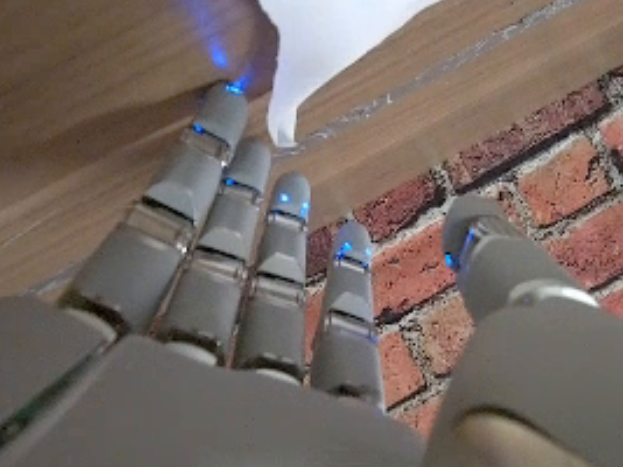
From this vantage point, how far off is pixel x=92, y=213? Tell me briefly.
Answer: About 213 millimeters.
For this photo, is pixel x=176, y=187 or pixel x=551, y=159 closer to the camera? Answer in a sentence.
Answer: That would be pixel x=176, y=187.
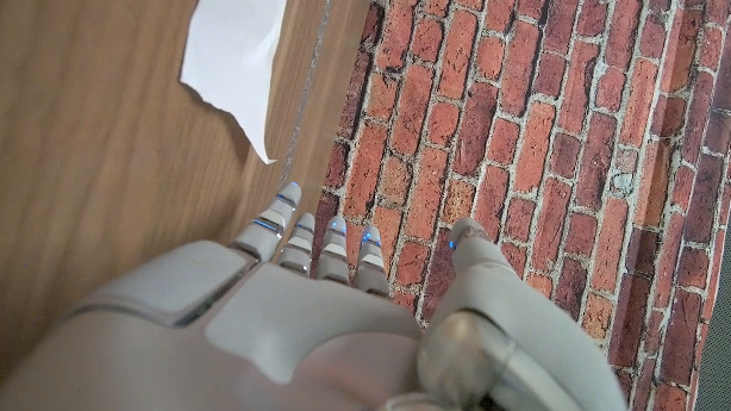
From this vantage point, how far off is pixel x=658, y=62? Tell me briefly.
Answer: About 579 millimeters.
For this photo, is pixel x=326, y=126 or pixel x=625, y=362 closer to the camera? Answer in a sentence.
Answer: That would be pixel x=326, y=126.
